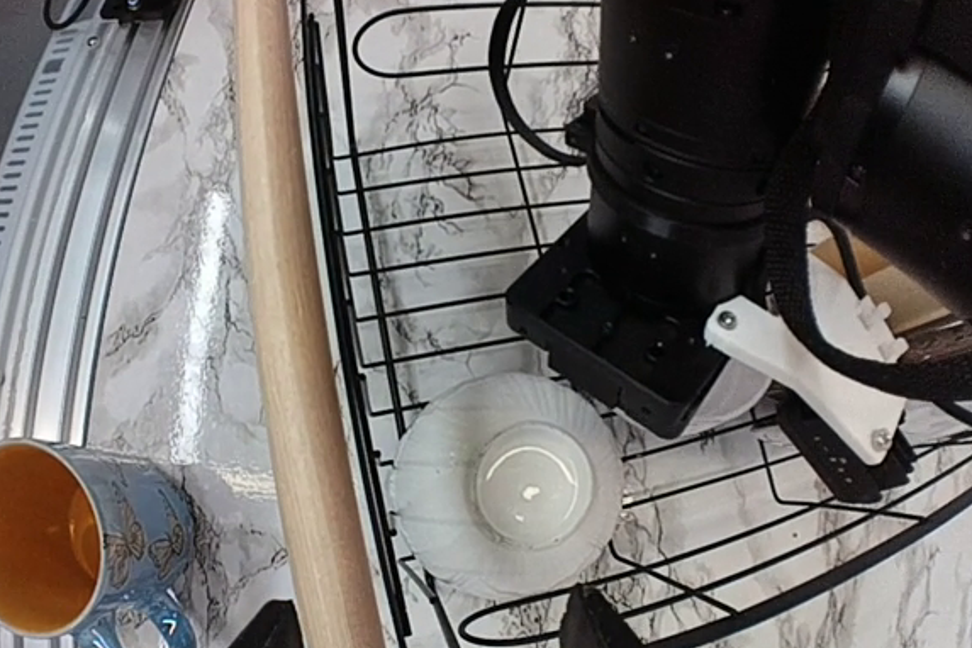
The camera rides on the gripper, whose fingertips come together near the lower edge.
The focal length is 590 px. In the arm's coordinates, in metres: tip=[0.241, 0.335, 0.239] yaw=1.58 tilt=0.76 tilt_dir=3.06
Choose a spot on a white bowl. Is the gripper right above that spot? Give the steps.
White bowl: pixel (506, 477)
Going straight down, the gripper lands at: (390, 539)
Gap right in the image ~ 0.045 m
Gap up in the image ~ 0.031 m
Image right, in the arm's axes = (cos(yaw), sin(yaw)) = (cos(1.58), sin(1.58)) = (-0.009, 1.000)
Image up, in the arm's axes = (-sin(yaw), cos(yaw)) = (-1.000, -0.009)
Move = gap right * image right + gap up * image up = 0.045 * (-0.009, 1.000) + 0.031 * (-1.000, -0.009) = (-0.031, 0.045) m
Target = tip + move = (0.241, 0.335) + (-0.031, 0.045) = (0.210, 0.380) m
Distance to move = sqrt((-0.031)**2 + 0.045**2) = 0.055 m
Lined up (within 0.02 m)? 0.055 >= 0.02, so no
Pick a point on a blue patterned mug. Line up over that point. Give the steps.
Blue patterned mug: pixel (72, 536)
Going straight down, the gripper lands at: (390, 539)
Gap right in the image ~ -0.184 m
Gap up in the image ~ -0.010 m
Image right, in the arm's axes = (cos(yaw), sin(yaw)) = (cos(1.58), sin(1.58)) = (-0.009, 1.000)
Image up, in the arm's axes = (-sin(yaw), cos(yaw)) = (-1.000, -0.009)
Move = gap right * image right + gap up * image up = -0.184 * (-0.009, 1.000) + (-0.010) * (-1.000, -0.009) = (0.012, -0.184) m
Target = tip + move = (0.241, 0.335) + (0.012, -0.184) = (0.253, 0.151) m
Distance to move = sqrt(0.012**2 + (-0.184)**2) = 0.184 m
Lined up before moving (within 0.02 m)? 0.184 >= 0.02, so no
